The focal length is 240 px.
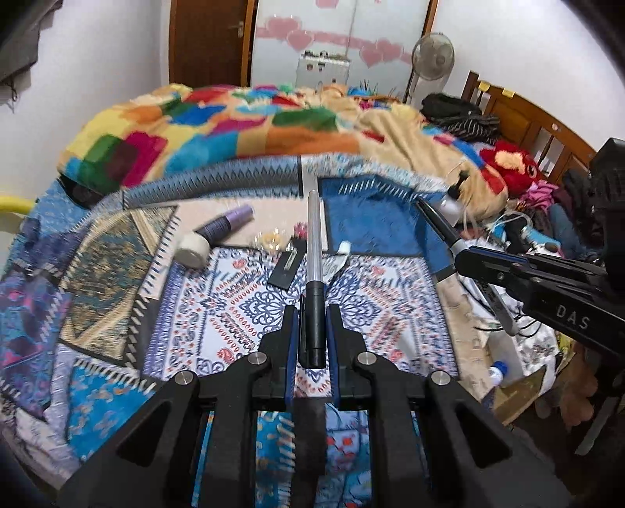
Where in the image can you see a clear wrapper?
(271, 239)

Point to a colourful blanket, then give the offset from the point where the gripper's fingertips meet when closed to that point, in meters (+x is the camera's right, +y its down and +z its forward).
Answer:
(234,129), offset (-0.157, -0.279, 0.285)

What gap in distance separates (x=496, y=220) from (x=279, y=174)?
0.649 metres

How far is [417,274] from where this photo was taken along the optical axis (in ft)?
0.944

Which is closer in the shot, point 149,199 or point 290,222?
point 290,222

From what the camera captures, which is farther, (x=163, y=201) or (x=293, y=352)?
(x=163, y=201)

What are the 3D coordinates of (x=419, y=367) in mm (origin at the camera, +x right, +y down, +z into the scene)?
(109, 118, 208)

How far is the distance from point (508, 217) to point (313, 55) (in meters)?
1.586

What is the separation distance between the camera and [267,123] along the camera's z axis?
1.387 ft

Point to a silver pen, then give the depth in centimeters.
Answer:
[314,230], 15.4 centimeters

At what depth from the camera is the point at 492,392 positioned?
23.8cm

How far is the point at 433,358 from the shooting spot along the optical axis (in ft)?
0.704

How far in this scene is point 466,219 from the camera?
1.680ft

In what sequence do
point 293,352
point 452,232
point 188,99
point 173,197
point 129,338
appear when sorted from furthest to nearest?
point 188,99
point 173,197
point 129,338
point 452,232
point 293,352

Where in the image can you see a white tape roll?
(191, 254)

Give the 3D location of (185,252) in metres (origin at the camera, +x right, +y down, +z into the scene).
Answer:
(-0.134, 0.001, 0.228)

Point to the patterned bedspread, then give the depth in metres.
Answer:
(219, 312), 0.222 metres

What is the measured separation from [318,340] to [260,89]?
3.421 ft

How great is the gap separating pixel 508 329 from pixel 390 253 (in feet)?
0.604

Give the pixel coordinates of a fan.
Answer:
(433,54)

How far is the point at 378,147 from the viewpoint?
469 millimetres

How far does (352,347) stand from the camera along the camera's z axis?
8.5cm

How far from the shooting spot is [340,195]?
0.417 meters
